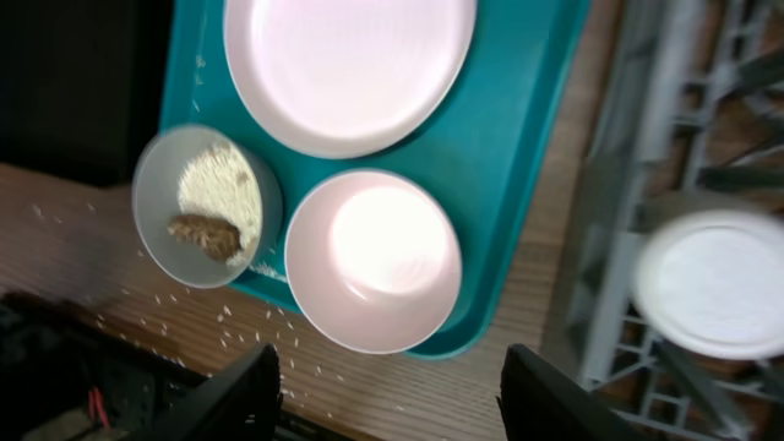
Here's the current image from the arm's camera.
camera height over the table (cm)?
28.2 centimeters.
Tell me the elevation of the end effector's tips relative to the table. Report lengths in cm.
19.6 centimeters.
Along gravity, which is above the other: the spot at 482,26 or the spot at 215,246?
The spot at 215,246.
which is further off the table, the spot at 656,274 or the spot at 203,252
The spot at 656,274.
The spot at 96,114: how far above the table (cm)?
0.0 centimeters.
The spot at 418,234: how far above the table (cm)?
1.5 centimeters.
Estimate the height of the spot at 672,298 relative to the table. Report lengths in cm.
10.5 centimeters.
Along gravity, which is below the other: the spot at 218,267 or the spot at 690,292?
The spot at 218,267.
